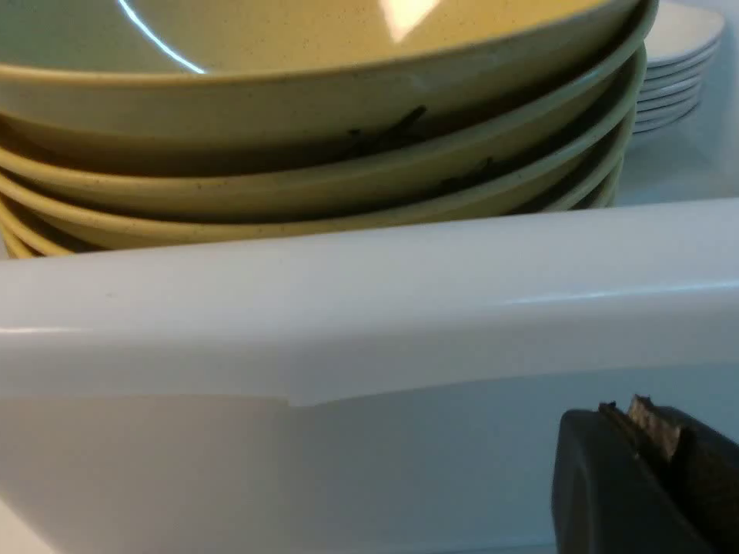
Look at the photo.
the point at (366, 125) distance from lens (inches): 5.9
the point at (725, 292) to the point at (135, 475) dist (inches): 5.9
the point at (506, 430) camera depth (inches): 7.0
lens-to-point at (455, 106) distance (inches): 6.0
larger camera distance the point at (401, 266) or the point at (135, 475): point at (135, 475)
the point at (427, 38) vs the point at (725, 292) closest: point at (725, 292)
